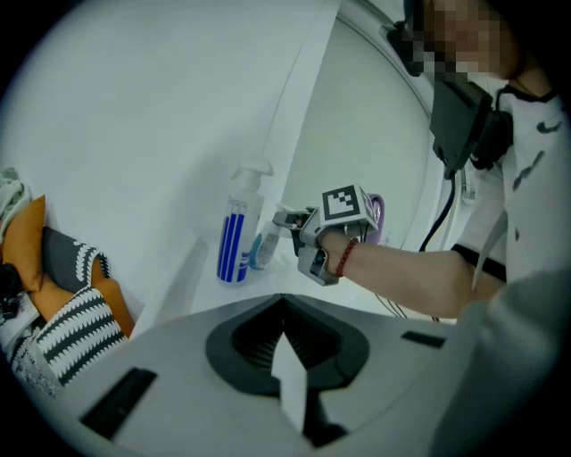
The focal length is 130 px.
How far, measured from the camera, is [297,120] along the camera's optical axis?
0.37 metres

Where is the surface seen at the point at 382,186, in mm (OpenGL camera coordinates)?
(697, 293, -798)

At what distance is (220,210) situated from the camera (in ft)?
1.24

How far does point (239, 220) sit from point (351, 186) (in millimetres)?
184

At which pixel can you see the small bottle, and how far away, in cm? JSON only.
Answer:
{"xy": [264, 249], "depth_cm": 30.9}

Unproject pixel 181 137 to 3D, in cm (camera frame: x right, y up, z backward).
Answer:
(-27.4, 24.8, -27.5)

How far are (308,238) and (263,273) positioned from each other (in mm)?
176

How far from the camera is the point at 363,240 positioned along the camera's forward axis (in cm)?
21.0

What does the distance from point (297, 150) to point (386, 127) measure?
75.8 centimetres

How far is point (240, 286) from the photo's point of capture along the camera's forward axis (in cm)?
26.2

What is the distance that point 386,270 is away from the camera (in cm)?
15.9

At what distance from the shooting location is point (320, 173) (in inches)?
24.70

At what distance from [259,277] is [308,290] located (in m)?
0.13

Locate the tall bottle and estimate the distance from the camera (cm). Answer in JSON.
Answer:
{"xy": [235, 239], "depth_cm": 21.6}

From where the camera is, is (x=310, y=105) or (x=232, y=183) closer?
(x=232, y=183)

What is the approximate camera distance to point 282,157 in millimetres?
391

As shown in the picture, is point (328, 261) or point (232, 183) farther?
point (232, 183)

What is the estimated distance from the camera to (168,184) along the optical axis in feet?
0.98

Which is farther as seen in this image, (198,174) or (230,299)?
(198,174)
